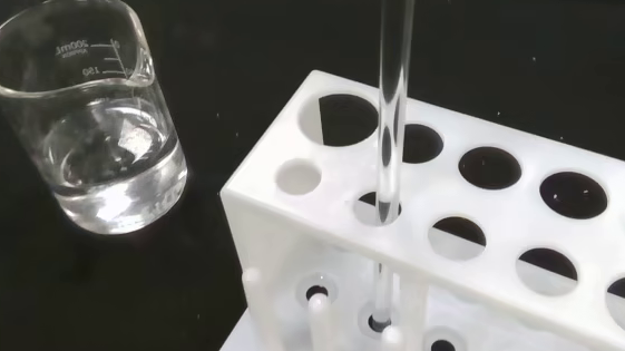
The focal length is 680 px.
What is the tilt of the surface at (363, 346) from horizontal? 0°
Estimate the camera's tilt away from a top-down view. 39°
